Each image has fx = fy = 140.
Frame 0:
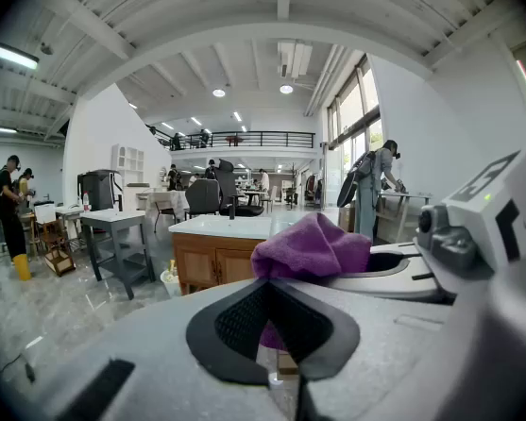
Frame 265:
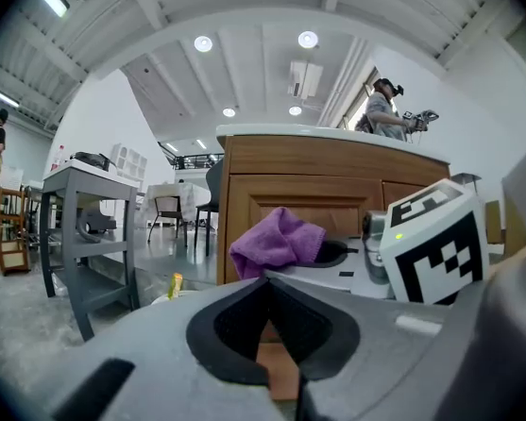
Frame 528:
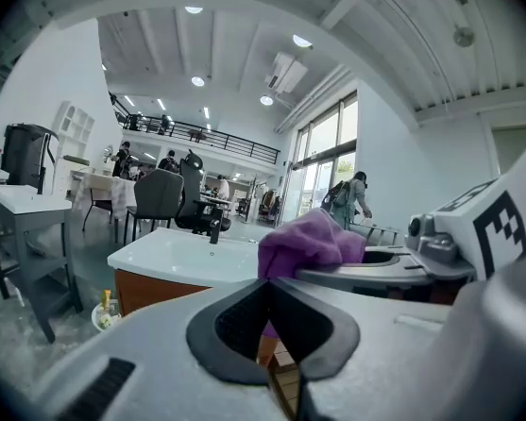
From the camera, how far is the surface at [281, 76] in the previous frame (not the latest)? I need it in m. 3.69 m
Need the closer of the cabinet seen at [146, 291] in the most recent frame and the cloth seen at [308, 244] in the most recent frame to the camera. the cloth
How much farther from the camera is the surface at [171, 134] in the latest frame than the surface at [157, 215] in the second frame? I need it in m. 3.60 m
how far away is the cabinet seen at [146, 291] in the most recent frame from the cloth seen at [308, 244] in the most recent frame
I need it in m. 0.48 m
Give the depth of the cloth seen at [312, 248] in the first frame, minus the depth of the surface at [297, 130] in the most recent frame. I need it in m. -5.58 m
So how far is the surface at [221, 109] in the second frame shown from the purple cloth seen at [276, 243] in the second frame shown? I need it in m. 6.66 m
